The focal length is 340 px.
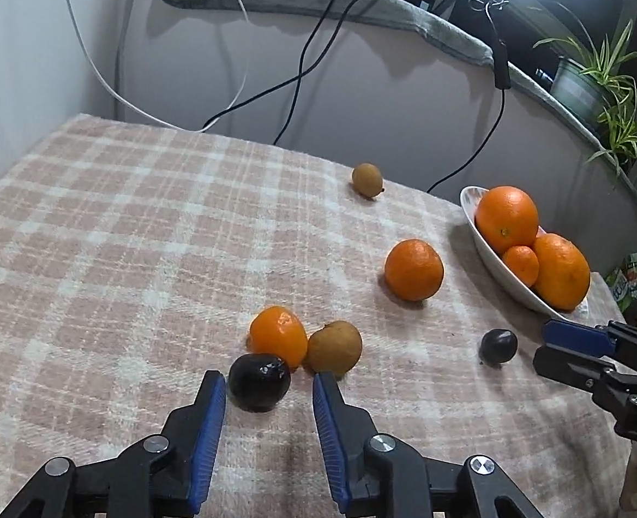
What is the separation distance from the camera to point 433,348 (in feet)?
0.63

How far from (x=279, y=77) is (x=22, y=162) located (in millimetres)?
319

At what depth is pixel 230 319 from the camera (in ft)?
0.51

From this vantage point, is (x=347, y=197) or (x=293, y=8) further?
(x=293, y=8)

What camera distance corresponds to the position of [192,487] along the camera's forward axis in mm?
61

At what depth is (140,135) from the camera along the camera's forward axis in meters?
0.25

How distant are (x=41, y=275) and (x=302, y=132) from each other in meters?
0.39

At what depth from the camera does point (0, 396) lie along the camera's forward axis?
0.267 ft

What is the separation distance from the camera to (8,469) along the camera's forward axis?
6.4 cm

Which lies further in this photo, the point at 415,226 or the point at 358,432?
the point at 415,226

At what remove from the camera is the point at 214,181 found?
23.3 centimetres

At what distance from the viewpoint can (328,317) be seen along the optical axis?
179 millimetres

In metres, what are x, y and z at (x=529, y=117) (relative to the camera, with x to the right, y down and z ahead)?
(0.348, -0.234, 0.431)

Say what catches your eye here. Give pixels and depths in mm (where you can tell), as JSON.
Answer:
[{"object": "small mandarin", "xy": [279, 335], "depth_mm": 142}, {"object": "potted plant", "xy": [598, 79]}, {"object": "dark cherry", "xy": [259, 381], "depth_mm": 121}, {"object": "brown longan", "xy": [334, 346], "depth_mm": 146}, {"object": "pink checked cloth", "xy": [85, 257], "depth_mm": 148}]

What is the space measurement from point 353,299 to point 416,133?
0.36 meters

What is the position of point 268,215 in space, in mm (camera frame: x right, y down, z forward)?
(-34, -30, 224)

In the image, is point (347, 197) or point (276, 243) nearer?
point (276, 243)

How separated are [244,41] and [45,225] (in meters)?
0.33
